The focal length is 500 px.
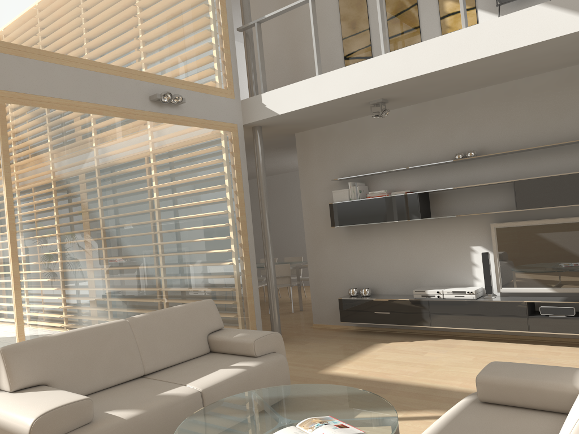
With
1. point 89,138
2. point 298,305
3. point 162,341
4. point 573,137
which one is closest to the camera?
point 162,341

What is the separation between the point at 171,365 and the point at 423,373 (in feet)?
7.23

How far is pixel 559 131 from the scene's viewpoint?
4.96m

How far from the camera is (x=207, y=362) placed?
3.87m

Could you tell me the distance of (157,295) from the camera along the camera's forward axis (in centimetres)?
492

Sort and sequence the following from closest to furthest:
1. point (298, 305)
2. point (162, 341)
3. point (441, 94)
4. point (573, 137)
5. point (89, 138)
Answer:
point (162, 341)
point (89, 138)
point (573, 137)
point (441, 94)
point (298, 305)

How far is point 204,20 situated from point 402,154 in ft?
9.14

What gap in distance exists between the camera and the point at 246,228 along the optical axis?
598 cm

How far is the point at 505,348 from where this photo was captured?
499cm

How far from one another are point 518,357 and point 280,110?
353 cm

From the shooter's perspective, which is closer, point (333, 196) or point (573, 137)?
point (573, 137)

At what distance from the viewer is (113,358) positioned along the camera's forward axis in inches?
138

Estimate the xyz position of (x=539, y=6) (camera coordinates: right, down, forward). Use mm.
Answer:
(2006, -1693, 4030)

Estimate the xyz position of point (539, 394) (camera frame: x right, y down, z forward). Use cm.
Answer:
(117, 84, 236)

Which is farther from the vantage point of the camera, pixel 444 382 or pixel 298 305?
pixel 298 305

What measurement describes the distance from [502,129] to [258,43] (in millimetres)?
2932

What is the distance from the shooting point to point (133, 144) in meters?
4.86

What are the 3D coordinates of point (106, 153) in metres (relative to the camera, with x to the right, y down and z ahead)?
(-1.69, -0.59, 4.62)

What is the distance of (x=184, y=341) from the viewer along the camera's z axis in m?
3.99

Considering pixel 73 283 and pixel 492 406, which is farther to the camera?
pixel 73 283

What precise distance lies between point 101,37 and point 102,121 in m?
0.80

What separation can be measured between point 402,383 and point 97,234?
2.96 meters

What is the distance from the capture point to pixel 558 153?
4.97m
